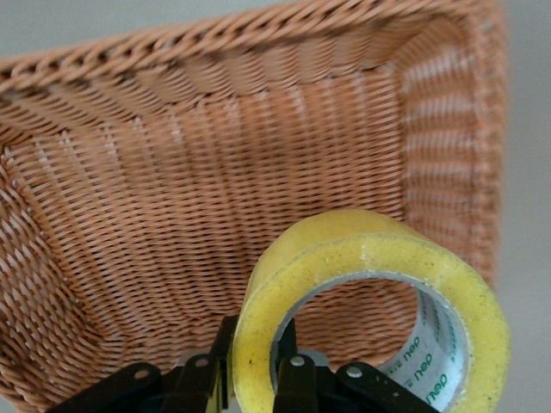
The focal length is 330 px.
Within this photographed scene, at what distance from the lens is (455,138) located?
0.207m

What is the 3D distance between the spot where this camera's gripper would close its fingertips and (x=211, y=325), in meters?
0.132

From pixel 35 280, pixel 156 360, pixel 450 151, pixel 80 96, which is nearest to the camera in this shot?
pixel 80 96

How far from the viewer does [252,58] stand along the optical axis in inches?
7.23

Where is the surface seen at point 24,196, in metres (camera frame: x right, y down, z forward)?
(-0.179, -0.010, 0.234)

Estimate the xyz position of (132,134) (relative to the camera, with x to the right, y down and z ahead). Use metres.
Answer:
(-0.099, -0.051, 0.226)

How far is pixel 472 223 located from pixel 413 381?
0.109m

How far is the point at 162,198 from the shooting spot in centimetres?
24.4

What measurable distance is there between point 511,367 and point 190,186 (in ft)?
1.196

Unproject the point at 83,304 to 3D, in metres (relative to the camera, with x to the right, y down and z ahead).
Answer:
(-0.159, 0.077, 0.271)

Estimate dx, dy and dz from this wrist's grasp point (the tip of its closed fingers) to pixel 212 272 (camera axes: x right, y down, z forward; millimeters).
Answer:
(-43, -12, 105)

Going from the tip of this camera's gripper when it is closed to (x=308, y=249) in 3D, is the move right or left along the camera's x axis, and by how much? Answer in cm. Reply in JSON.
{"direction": "right", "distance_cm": 2.2}

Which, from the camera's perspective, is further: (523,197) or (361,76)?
(523,197)

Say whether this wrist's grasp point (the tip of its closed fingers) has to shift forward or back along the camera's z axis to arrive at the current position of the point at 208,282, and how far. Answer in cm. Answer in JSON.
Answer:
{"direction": "forward", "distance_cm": 10.9}

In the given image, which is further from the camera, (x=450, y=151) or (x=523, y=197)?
(x=523, y=197)

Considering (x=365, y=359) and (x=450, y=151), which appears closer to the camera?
(x=450, y=151)

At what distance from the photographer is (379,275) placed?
0.126 m

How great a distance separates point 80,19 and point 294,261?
0.658ft

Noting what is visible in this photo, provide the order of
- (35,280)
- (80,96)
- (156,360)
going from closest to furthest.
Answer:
(80,96)
(35,280)
(156,360)

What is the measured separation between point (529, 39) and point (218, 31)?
215mm

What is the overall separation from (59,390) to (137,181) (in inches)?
6.53

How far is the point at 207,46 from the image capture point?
160 mm

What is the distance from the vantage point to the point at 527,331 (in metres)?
0.323

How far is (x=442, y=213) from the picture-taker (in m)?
0.235

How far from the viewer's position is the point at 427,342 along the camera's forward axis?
0.167 metres

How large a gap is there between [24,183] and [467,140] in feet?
0.961

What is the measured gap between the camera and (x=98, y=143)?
0.225 meters
